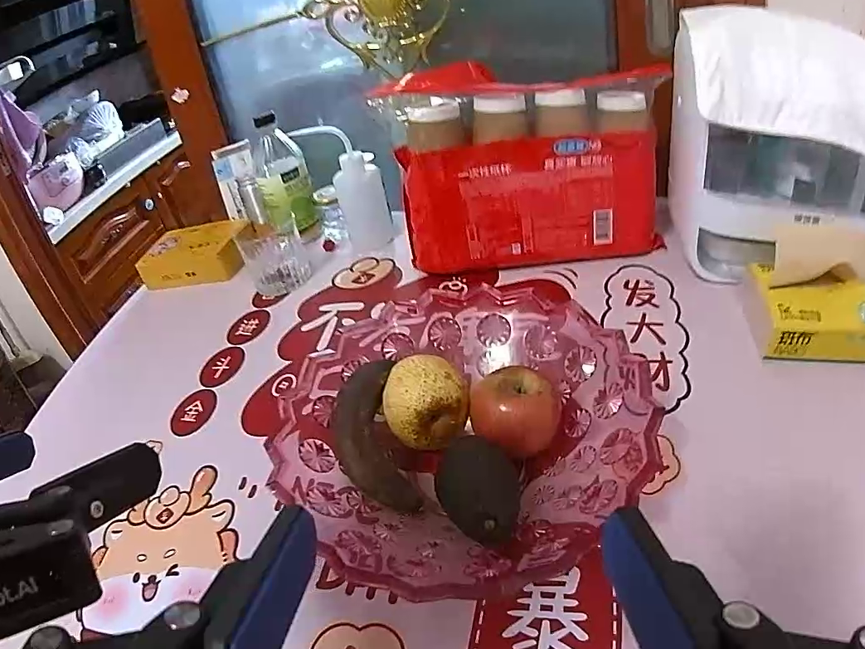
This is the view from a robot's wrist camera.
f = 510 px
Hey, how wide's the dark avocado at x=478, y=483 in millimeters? The dark avocado at x=478, y=483 is approximately 56 mm in width.
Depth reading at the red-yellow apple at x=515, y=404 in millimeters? Measured from the camera, the red-yellow apple at x=515, y=404 is 351 mm away.
